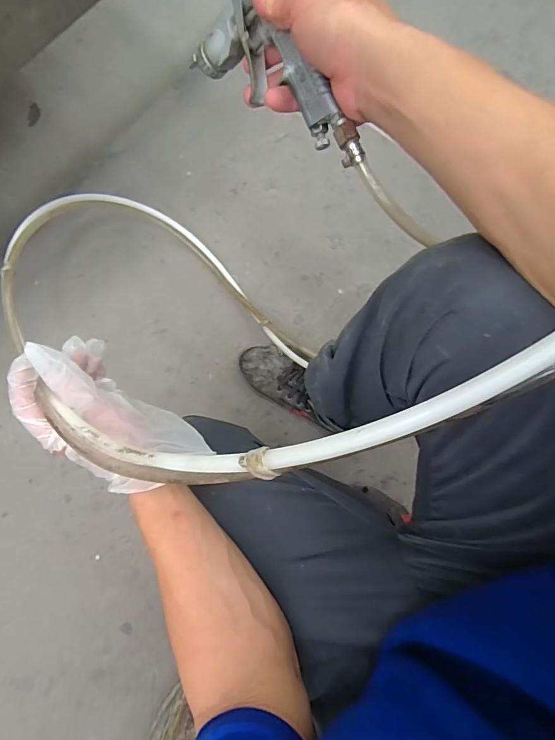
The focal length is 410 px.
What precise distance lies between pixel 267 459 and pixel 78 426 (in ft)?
0.673

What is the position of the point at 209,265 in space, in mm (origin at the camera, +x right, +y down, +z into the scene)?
(-125, -189, 733)

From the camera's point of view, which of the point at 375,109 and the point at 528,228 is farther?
the point at 375,109

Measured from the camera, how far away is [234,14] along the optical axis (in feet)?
1.076

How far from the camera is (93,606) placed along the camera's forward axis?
0.694 metres

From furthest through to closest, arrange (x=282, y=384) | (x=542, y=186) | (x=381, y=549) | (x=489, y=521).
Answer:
1. (x=282, y=384)
2. (x=381, y=549)
3. (x=489, y=521)
4. (x=542, y=186)

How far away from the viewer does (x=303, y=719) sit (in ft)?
1.111

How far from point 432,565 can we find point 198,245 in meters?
0.603

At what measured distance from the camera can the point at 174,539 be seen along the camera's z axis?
1.250 ft

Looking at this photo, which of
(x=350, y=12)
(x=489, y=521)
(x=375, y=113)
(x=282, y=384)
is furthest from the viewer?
(x=282, y=384)

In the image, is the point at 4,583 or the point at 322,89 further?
the point at 4,583

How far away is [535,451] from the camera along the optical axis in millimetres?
282

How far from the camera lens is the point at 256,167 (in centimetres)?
74.8

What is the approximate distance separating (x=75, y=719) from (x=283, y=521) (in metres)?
0.599

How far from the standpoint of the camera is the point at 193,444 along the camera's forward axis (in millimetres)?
405

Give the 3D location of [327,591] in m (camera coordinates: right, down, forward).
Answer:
(0.047, 0.211, 0.400)

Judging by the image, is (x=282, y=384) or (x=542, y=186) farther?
(x=282, y=384)

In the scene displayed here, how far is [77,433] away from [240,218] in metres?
0.546

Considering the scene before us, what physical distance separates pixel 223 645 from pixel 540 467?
11.21 inches

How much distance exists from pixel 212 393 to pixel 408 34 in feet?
1.907

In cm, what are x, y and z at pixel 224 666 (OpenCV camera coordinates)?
(-4.5, 24.5, 34.5)

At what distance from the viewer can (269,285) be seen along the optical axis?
29.19 inches

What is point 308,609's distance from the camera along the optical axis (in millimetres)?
395
